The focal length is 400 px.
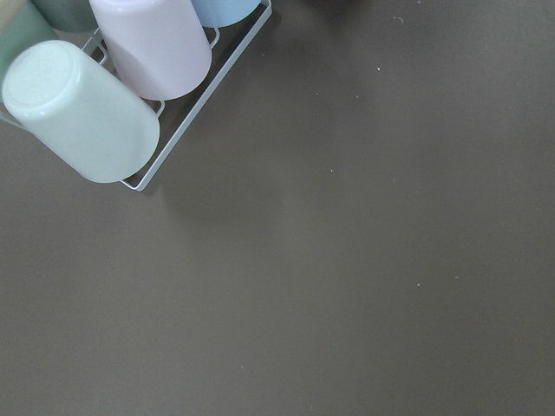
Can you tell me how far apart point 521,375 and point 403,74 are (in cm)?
29.9

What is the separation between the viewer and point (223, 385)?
37.7cm

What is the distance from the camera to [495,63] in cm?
39.2

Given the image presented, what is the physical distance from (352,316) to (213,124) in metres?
0.229

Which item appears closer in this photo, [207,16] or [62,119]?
[62,119]

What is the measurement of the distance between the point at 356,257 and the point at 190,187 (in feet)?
0.573

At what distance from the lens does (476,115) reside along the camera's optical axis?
1.273ft

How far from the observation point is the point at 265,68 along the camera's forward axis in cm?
40.5

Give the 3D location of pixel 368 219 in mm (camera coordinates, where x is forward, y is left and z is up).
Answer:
(383, -86, -9)

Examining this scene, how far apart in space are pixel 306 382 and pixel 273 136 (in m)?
0.235

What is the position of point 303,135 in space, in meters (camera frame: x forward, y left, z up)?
(0.396, -0.026, 0.073)

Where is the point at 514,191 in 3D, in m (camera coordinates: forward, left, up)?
(0.378, -0.222, 0.017)

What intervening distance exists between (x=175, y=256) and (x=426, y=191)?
9.77 inches

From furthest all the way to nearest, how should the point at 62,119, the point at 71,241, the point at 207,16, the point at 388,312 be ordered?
the point at 71,241 → the point at 388,312 → the point at 207,16 → the point at 62,119

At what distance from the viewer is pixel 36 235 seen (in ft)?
1.315

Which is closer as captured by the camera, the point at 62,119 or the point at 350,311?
the point at 62,119

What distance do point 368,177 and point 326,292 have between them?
0.117m

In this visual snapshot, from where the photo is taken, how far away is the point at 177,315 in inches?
15.17

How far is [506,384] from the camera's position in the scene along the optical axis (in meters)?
0.360

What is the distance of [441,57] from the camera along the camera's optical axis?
0.396 metres

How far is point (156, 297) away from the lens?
38.8 centimetres

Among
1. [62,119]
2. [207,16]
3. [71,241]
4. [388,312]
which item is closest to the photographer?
[62,119]

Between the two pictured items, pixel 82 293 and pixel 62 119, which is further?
pixel 82 293
